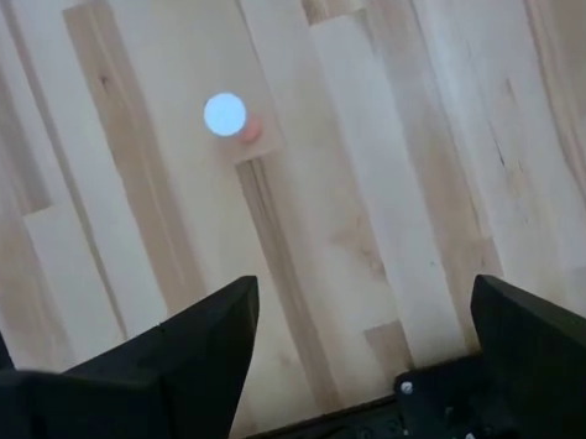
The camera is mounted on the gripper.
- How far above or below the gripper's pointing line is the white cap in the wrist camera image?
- up 3.7 cm
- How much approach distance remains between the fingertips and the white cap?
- 16.1 cm
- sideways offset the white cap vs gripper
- left 7.7 cm
